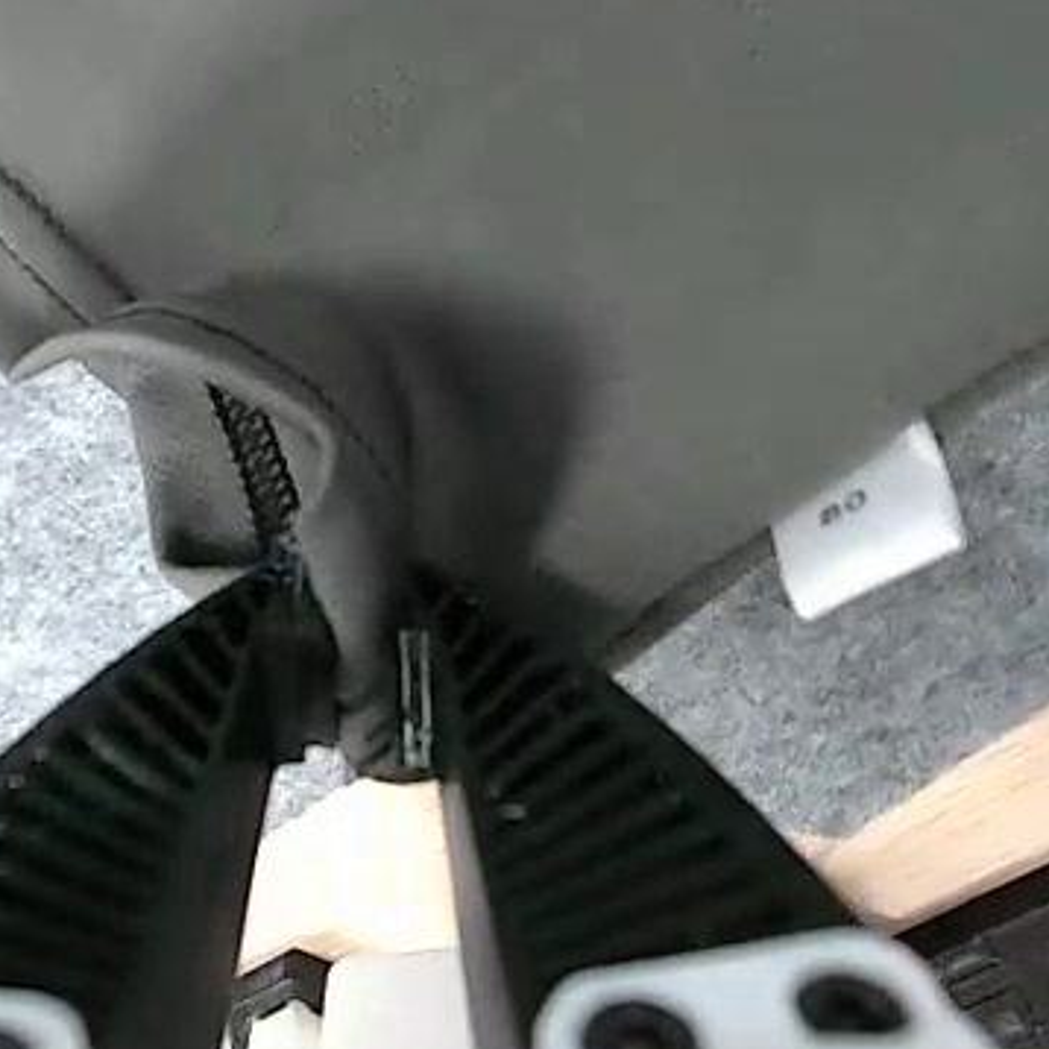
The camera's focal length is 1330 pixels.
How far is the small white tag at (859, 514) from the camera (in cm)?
18.7
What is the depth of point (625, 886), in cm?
8.8
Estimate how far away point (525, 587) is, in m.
0.183
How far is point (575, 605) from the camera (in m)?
0.184
